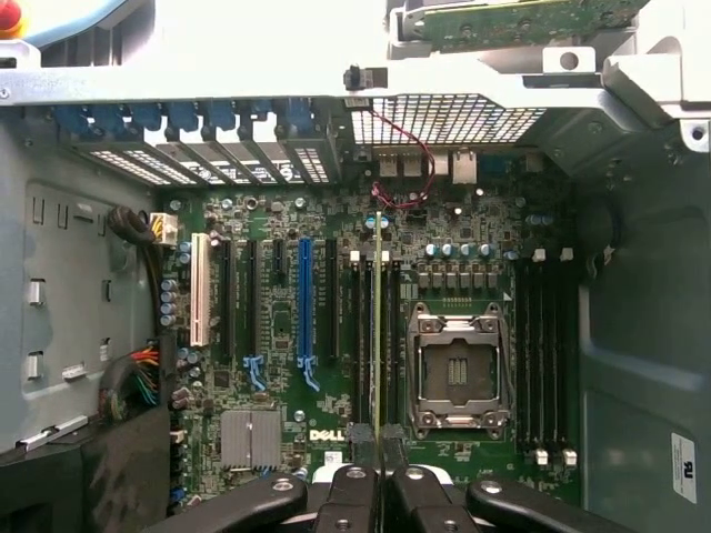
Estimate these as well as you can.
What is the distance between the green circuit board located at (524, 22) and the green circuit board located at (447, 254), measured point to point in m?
Estimated: 0.171 m.

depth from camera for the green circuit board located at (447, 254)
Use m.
0.331 m or so.

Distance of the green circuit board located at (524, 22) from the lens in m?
Depth: 0.302 m.

